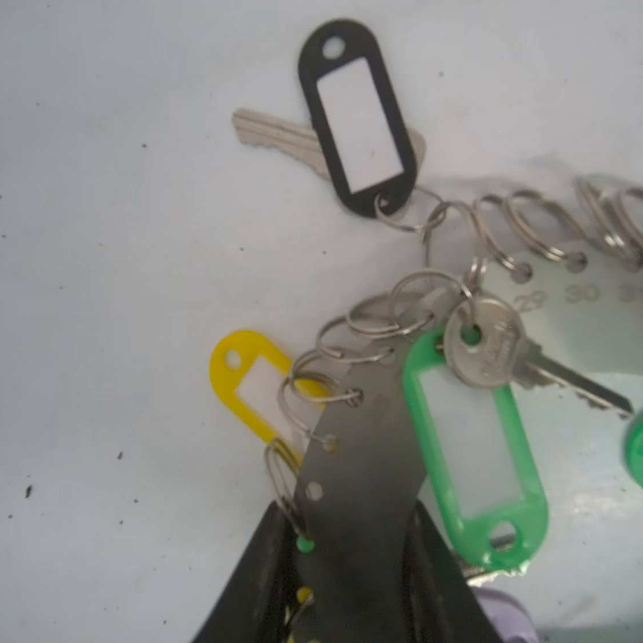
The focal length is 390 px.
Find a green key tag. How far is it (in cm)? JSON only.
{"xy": [469, 429], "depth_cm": 8.2}
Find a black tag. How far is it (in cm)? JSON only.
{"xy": [343, 72], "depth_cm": 10.3}
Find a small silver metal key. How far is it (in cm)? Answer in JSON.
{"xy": [492, 354], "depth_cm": 8.1}
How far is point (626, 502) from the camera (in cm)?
10.0
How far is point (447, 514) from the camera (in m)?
0.082
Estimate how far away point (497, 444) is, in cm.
8.2
